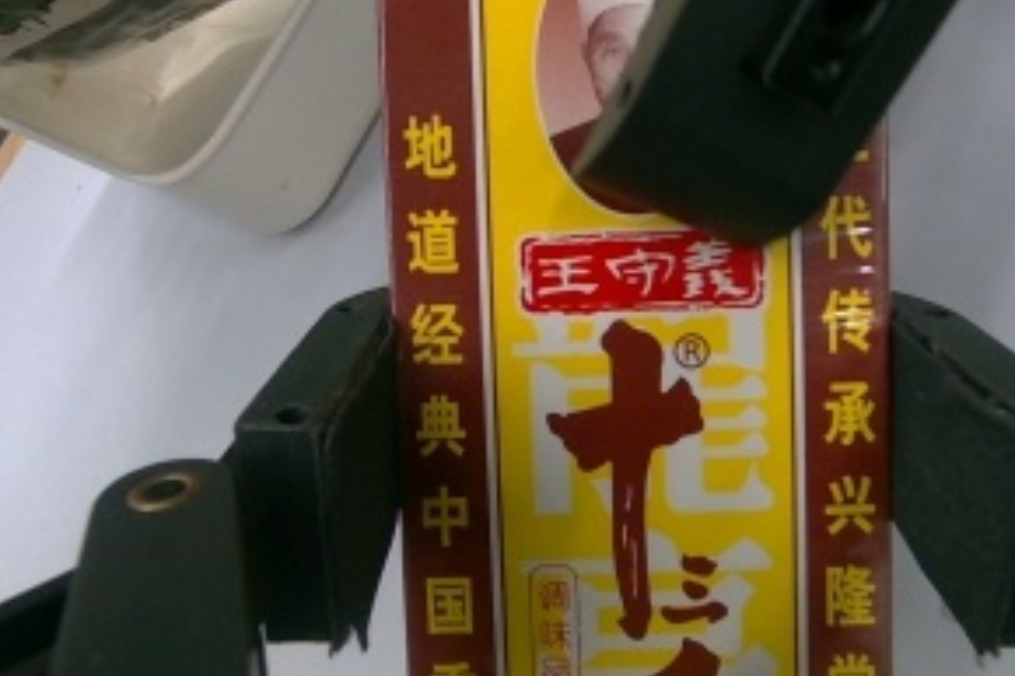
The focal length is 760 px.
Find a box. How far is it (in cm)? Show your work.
Position in the image: (649, 551)
Edges: (393, 298), (887, 293)
Apparent span = sqrt((887 - 393)**2 + (298 - 293)**2) = 494 px
Actual span ~ 5.2 cm
Depth = focal length * actual span / apparent span = 760 * 5.2 / 494 = 8.0 cm
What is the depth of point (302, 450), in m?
0.061
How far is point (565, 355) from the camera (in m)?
0.080
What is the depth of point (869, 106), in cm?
6.6
